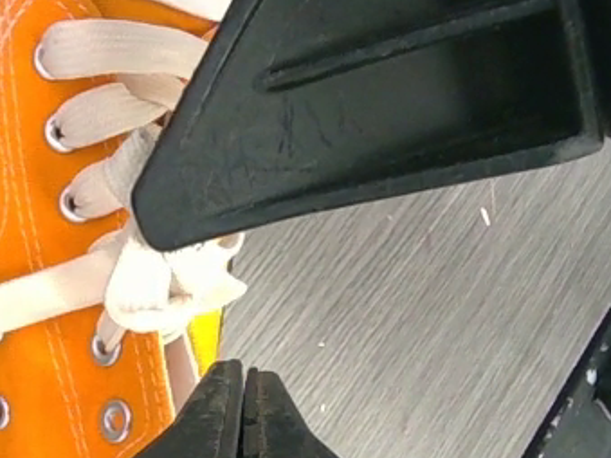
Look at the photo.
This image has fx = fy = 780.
**the point at column 561, row 244 further than 30 centimeters from cam
A. No
B. Yes**
B

**camera distance: the point at column 424, row 6 less than the point at column 204, row 293?
A. No
B. Yes**
B

**As seen in the photo, which lies farther from the camera: the point at column 63, row 105 or the point at column 355, row 321?
A. the point at column 63, row 105
B. the point at column 355, row 321**
B

